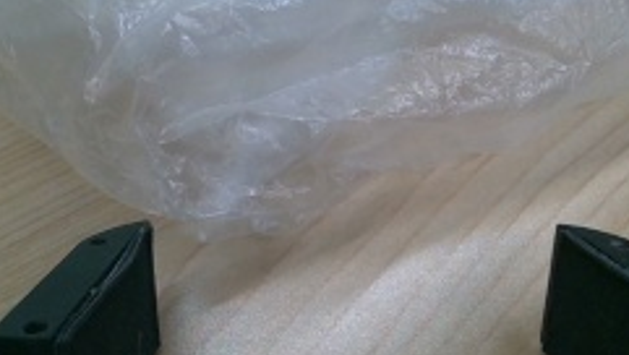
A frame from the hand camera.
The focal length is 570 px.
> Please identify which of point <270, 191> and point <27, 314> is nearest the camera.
Point <27, 314>.
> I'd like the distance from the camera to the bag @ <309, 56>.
97 mm.
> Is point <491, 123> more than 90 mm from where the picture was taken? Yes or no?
Yes.
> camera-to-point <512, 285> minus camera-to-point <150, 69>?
24 mm.
